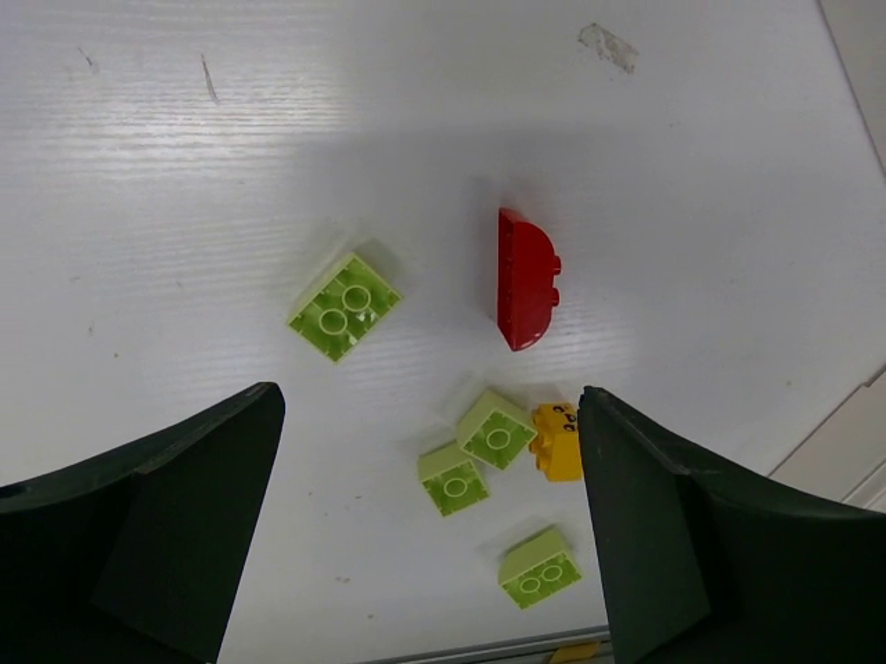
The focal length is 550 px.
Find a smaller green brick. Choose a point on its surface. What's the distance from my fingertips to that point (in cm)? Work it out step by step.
Where the fingertips would meet: pixel (420, 398), depth ≈ 14.9 cm
Smaller green brick: pixel (540, 567), depth ≈ 34.3 cm
Forward = object depth − fingertip depth = 34.3 − 14.9 = 19.4 cm
Right of the fingertips ≈ 6.8 cm
Down from the fingertips ≈ 13.0 cm
Straight-line distance = √(forward² + right² + down²) = √(19.4² + 6.8² + 13.0²) = 24.3 cm
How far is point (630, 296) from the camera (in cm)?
29.3
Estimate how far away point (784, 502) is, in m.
0.07
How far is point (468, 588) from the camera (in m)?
0.37
